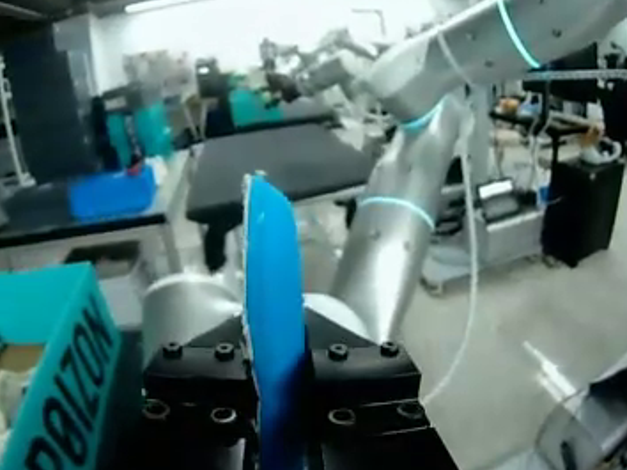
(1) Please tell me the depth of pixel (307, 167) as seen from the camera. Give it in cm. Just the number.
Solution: 142.4
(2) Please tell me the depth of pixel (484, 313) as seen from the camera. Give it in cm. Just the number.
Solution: 161.3
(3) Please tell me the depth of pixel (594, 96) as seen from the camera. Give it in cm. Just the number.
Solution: 147.0
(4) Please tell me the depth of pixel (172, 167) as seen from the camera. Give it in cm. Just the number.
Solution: 168.8
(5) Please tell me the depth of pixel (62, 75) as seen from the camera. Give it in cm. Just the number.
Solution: 122.2
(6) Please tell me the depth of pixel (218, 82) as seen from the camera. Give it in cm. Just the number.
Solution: 411.0
